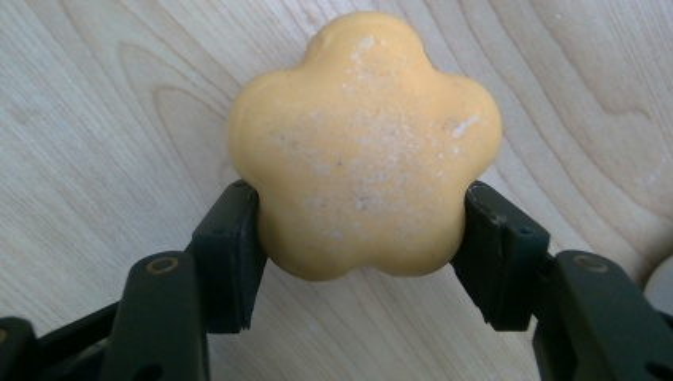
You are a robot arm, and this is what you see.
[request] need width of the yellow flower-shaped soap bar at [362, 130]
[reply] 2.3 in
